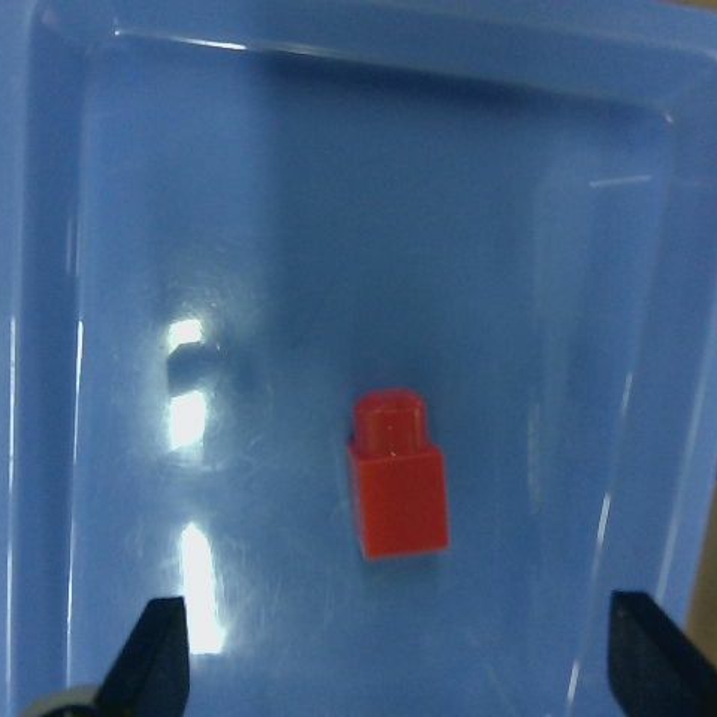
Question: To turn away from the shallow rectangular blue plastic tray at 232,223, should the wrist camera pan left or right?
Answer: right

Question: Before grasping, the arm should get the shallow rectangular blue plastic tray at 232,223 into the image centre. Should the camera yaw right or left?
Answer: left

